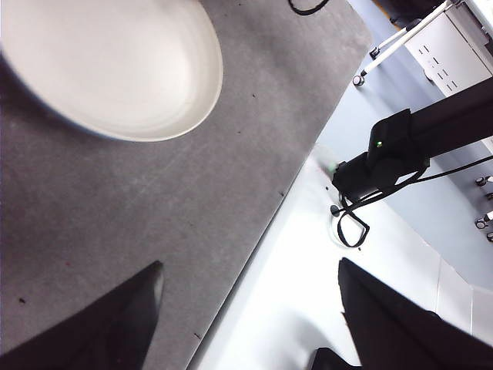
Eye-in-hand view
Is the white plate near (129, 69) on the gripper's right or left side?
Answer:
left
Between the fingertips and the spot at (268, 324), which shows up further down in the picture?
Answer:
the spot at (268, 324)
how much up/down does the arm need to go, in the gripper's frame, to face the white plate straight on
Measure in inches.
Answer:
up 2.1
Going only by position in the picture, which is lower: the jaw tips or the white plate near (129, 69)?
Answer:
the jaw tips
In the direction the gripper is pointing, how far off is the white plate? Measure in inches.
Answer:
12.7
